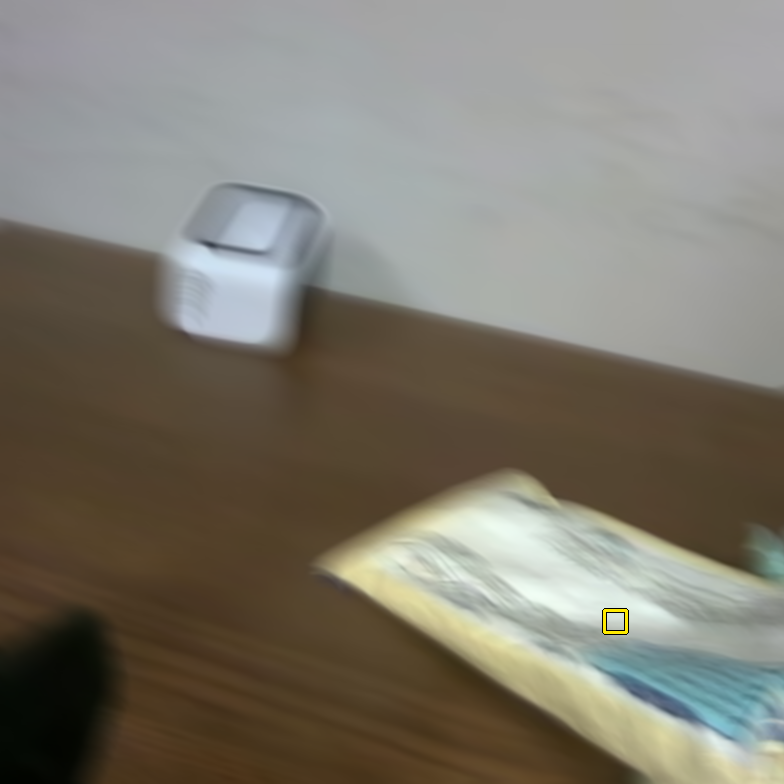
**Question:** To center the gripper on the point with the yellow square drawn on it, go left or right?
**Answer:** right

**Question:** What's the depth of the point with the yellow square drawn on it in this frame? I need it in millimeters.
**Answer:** 291

